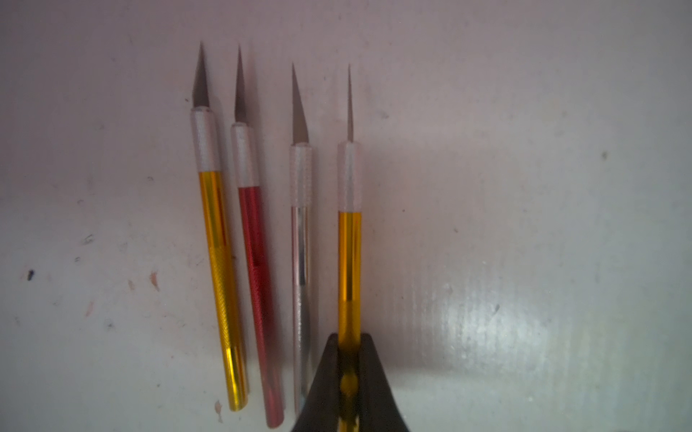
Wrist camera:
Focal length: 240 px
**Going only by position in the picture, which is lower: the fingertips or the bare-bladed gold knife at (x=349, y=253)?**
The fingertips are lower in the picture.

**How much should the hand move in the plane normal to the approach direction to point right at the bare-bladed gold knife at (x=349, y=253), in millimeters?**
1 millimeter right, 38 millimeters up.

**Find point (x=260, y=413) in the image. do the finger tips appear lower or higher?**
In the image, the finger tips appear higher than point (x=260, y=413).

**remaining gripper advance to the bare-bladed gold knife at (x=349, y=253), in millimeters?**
Approx. 6 millimeters.

